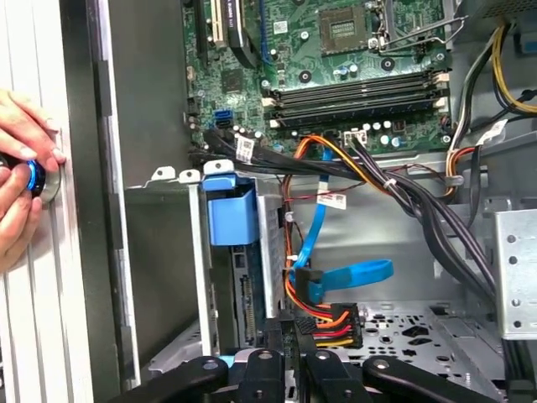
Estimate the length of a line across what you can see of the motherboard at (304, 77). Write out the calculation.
Physical span ≈ 24.0 cm
Edges: (187, 77), (448, 77)
Span in pixels = 448 − 187 = 261 px
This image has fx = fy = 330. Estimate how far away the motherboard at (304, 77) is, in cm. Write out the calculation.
Depth = focal length × physical span / span in pixels = 330 × 24.0 / 261 = 30.3 cm
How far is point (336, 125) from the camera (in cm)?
30.5
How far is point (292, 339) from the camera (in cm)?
14.3
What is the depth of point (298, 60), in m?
0.318
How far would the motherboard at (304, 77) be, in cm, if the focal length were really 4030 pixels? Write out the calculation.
Depth = focal length × physical span / span in pixels = 4030 × 24.0 / 261 = 370.6 cm
